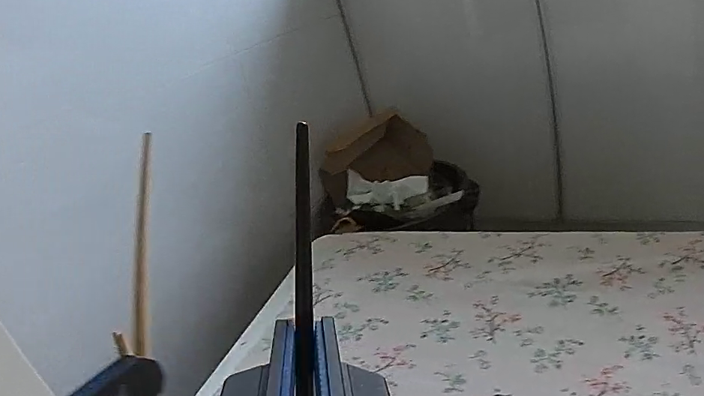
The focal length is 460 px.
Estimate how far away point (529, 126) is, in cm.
82.7
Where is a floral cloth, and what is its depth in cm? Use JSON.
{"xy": [643, 357], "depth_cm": 31.6}
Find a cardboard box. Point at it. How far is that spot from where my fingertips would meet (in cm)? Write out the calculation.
Where the fingertips would meet: pixel (309, 350), depth ≈ 12.9 cm
Cardboard box: pixel (385, 147), depth ≈ 84.7 cm
Ahead = object depth − fingertip depth = 84.7 − 12.9 = 71.8 cm
Right of the fingertips ≈ 14.9 cm
Down from the fingertips ≈ -17.8 cm
Total distance = √(ahead² + right² + down²) = √(71.8² + 14.9² + (-17.8)²) = 75.5 cm
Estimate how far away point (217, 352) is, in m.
0.645
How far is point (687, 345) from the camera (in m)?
0.300
